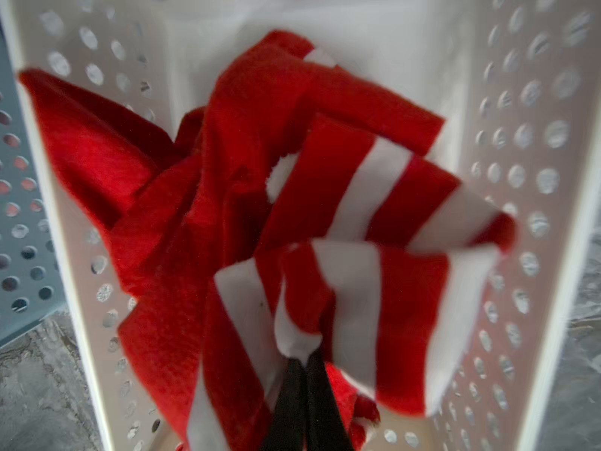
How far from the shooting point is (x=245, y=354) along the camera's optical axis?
0.279 feet

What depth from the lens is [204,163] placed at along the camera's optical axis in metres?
0.093

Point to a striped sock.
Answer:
(353, 273)

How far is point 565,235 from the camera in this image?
0.080 metres

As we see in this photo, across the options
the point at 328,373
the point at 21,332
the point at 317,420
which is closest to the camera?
the point at 317,420

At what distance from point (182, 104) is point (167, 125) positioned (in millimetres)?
17

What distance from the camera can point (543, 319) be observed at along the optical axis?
8.8 cm

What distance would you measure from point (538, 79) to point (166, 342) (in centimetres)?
16.7

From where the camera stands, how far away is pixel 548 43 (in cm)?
8.7

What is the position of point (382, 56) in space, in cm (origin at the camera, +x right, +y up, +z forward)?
(4.9, 9.4, 14.7)

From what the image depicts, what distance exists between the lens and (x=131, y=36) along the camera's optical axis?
145 millimetres

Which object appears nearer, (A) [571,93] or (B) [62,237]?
(A) [571,93]

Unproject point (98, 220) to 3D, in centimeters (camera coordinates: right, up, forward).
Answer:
(-8.6, 0.2, 11.1)

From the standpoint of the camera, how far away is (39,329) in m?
0.264

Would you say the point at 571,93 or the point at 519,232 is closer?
the point at 571,93

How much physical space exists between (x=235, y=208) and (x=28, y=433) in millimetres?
430

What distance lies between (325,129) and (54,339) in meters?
0.339

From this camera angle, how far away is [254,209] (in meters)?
0.096
